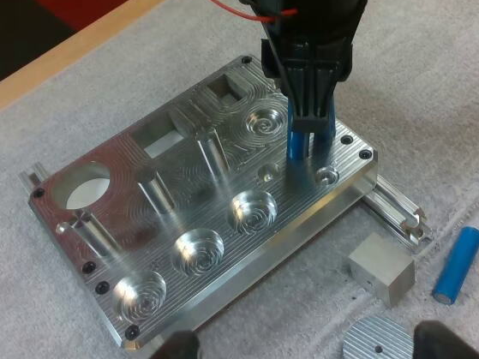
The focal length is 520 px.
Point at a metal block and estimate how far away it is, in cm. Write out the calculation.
Location: (383, 268)
Edge pixels: (359, 246), (409, 290)
Span in the image = sqrt((409 - 359)^2 + (290 - 246)^2) = 67 px
Actual span: about 5.3 cm
Distance = focal length * actual span / span in the image = 520 * 5.3 / 67 = 41.1 cm
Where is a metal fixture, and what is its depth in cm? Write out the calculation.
Location: (206, 212)
Edge pixels: (81, 281), (356, 134)
Span in the image = sqrt((356 - 81)^2 + (281 - 134)^2) = 312 px
Actual span: about 24.6 cm
Distance = focal length * actual span / span in the image = 520 * 24.6 / 312 = 41.0 cm
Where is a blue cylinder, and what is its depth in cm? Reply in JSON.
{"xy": [297, 146], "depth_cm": 41.6}
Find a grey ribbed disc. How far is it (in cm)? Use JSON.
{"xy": [377, 356], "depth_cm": 36.3}
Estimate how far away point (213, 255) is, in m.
0.393
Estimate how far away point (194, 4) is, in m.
0.657
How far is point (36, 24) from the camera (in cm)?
92.2
